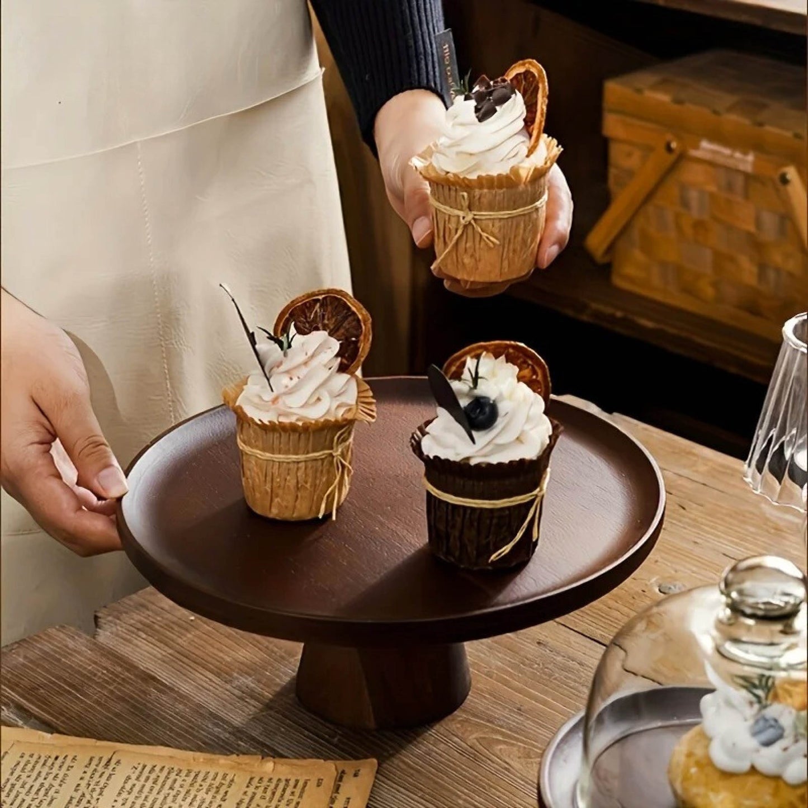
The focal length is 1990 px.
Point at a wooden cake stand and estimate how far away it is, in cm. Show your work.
Position in the image: (381, 556)
Edge pixels: (134, 560), (655, 539)
Apparent span = √((655 − 134)² + (560 − 539)²) = 521 px
Physical span ≈ 26.8 cm
Distance from the camera = focal length × physical span ÷ apparent span = 1990 × 26.8 ÷ 521 = 102.4 cm
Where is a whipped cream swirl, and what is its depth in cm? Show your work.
Position in the image: (508, 426)
Edge pixels: (423, 448), (540, 397)
Apparent span = √((540 − 423)² + (448 − 397)²) = 128 px
Physical span ≈ 6.6 cm
Distance from the camera = focal length × physical span ÷ apparent span = 1990 × 6.6 ÷ 128 = 102.6 cm
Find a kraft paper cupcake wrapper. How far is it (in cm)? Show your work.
Position in the image: (298, 459)
Edge pixels: (241, 480), (374, 419)
Apparent span = √((374 − 241)² + (480 − 419)²) = 146 px
Physical span ≈ 7.8 cm
Distance from the camera = focal length × physical span ÷ apparent span = 1990 × 7.8 ÷ 146 = 106.3 cm
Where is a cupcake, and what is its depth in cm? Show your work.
Position in the image: (302, 406)
Edge pixels: (283, 518), (323, 290)
Apparent span = √((323 − 283)² + (518 − 290)²) = 231 px
Physical span ≈ 12.4 cm
Distance from the camera = focal length × physical span ÷ apparent span = 1990 × 12.4 ÷ 231 = 106.8 cm
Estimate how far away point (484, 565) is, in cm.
99.6
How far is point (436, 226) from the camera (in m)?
1.144
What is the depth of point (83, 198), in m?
1.179
